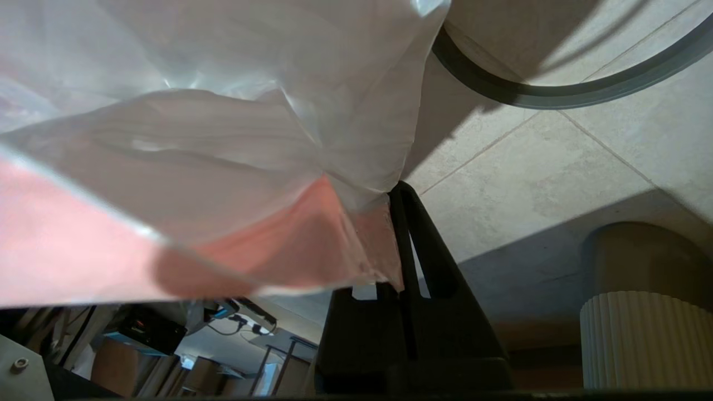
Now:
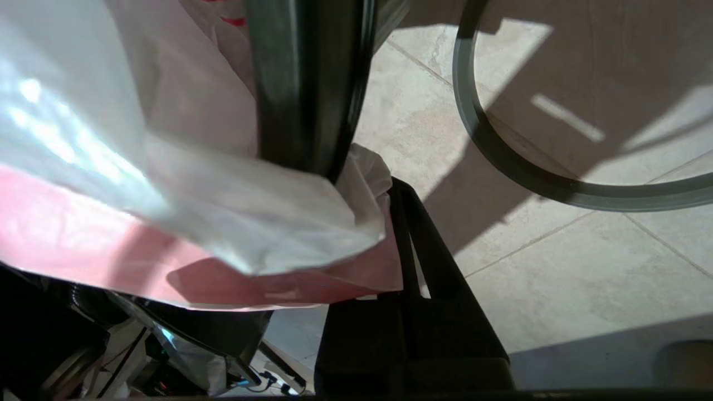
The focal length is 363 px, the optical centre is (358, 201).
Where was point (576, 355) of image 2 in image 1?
[521, 252]
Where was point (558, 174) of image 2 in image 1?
[507, 79]
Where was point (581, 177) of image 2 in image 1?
[527, 80]
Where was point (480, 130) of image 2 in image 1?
[437, 38]
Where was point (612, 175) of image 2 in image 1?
[553, 75]
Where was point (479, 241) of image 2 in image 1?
[436, 154]
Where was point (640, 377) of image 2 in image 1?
[571, 264]
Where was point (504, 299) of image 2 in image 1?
[460, 208]
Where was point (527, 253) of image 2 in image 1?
[479, 160]
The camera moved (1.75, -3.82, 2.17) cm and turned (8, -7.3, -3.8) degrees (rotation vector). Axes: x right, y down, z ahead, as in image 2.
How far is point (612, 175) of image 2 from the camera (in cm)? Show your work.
Match in image 1: (553, 75)
Lens distortion: small
With the camera's turn undone = (553, 75) rotated by (-8, 7.3, 3.8) degrees = (615, 137)
Disparity in y = 137 − 175 = -38 px
Pixels from centre = 137 − 201 = -64 px
Depth = (focal length × move down − pixels from centre × move ahead) / disparity = (363 × (-3.82) − (-64) × 2.17) / (-38) = (-1386.66 − (-138.88)) / (-38) = -1247.78 / (-38) = 32.8 cm
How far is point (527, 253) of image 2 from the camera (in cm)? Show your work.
Match in image 1: (479, 160)
Lens distortion: small
With the camera's turn undone = (479, 160) rotated by (-8, 7.3, 3.8) degrees = (533, 220)
Disparity in y = 220 − 253 = -33 px
Pixels from centre = 220 − 201 = 19 px
Depth = (focal length × move down − pixels from centre × move ahead) / disparity = (363 × (-3.82) − 19 × 2.17) / (-33) = (-1386.66 − 41.23) / (-33) = -1427.89 / (-33) = 43.3 cm
